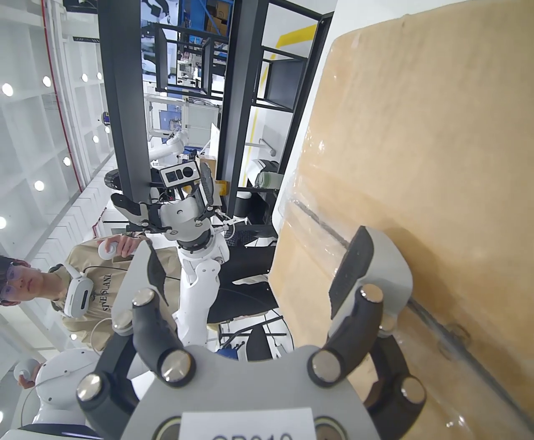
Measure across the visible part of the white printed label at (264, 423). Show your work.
Actual size: about 3.2 cm
Edge pixels: (180, 423), (313, 423)
Apparent size = 313 - 180 = 133 px
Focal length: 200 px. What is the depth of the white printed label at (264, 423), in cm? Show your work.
Distance = focal length * actual size / apparent size = 200 * 3.2 / 133 = 4.8 cm
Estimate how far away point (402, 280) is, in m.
0.07
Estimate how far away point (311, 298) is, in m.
0.17
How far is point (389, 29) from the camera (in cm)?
9.2
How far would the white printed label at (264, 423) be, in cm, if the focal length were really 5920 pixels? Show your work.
Distance = focal length * actual size / apparent size = 5920 * 3.2 / 133 = 142.4 cm
